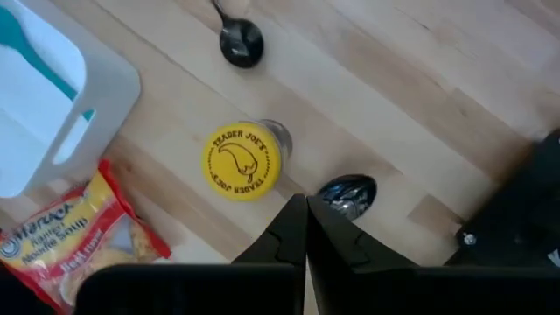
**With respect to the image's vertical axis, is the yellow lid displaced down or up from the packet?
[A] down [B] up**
[B] up

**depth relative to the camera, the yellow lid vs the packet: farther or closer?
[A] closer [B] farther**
[A] closer

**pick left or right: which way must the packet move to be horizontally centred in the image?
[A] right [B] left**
[A] right

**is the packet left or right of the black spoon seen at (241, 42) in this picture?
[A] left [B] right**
[A] left

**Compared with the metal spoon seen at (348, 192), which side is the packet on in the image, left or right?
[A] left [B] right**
[A] left

